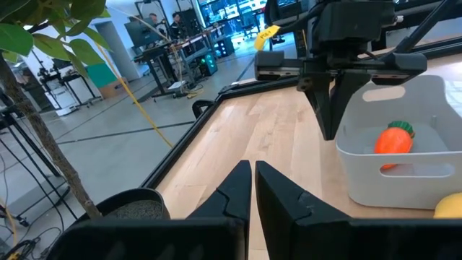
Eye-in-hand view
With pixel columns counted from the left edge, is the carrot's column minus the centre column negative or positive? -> Positive.
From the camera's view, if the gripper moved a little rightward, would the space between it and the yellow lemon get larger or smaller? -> Smaller.
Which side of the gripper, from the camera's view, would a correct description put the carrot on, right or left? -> Right.
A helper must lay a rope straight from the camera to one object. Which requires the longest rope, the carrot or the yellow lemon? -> The carrot.
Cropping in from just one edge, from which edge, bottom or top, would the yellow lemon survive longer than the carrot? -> Top.
